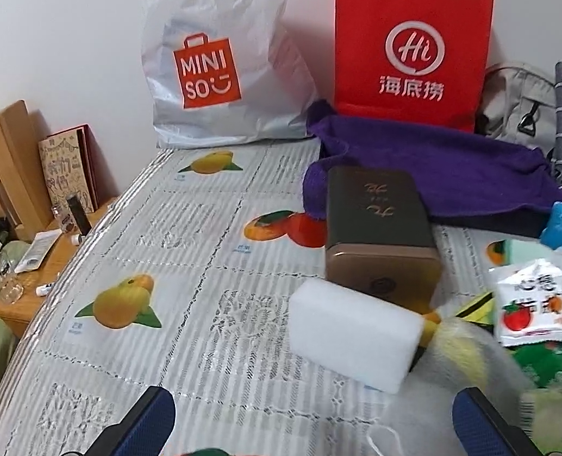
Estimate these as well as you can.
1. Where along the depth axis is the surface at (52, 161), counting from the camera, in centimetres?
68.7
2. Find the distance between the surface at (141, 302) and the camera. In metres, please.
0.270
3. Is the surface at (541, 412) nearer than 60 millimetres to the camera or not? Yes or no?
No
